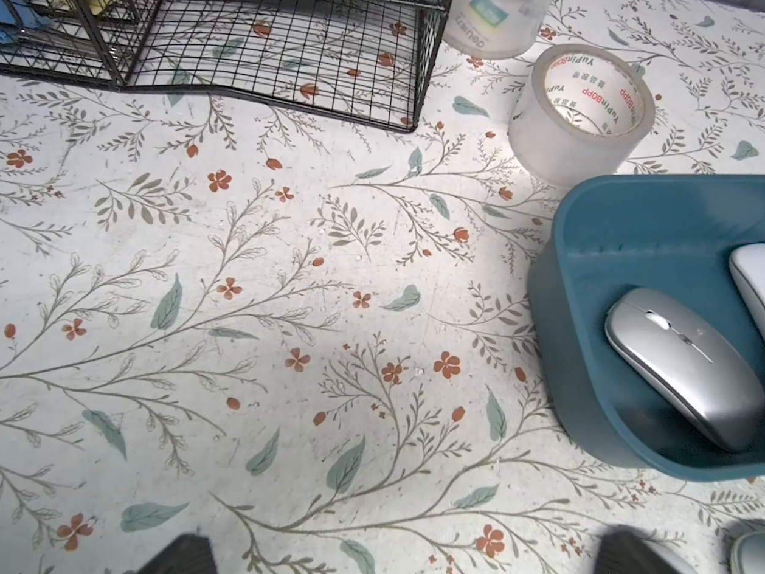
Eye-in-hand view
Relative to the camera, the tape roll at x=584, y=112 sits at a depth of 35 cm.
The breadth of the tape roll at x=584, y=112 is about 9 cm.
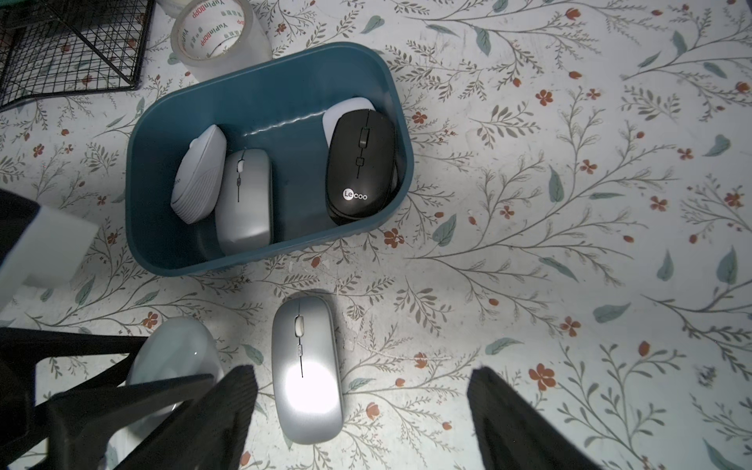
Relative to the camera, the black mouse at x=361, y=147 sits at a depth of 22 cm.
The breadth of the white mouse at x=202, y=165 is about 4 cm.
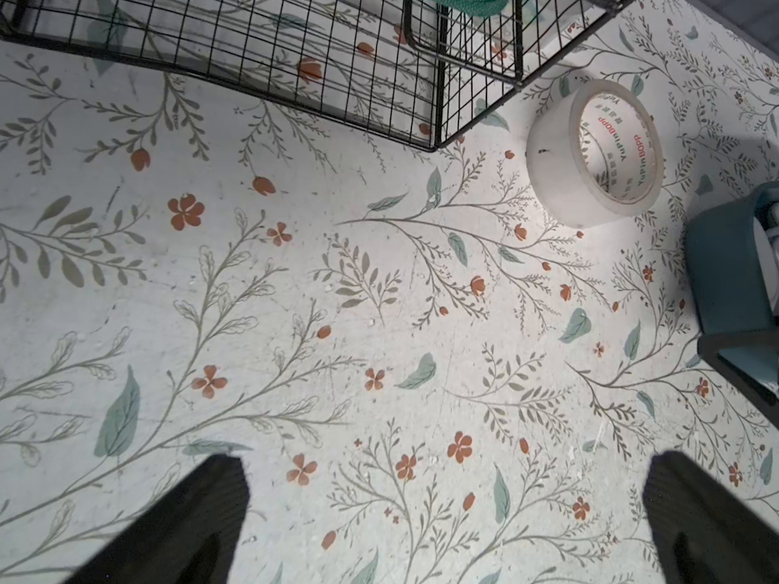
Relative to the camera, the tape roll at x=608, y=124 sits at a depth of 34 cm.
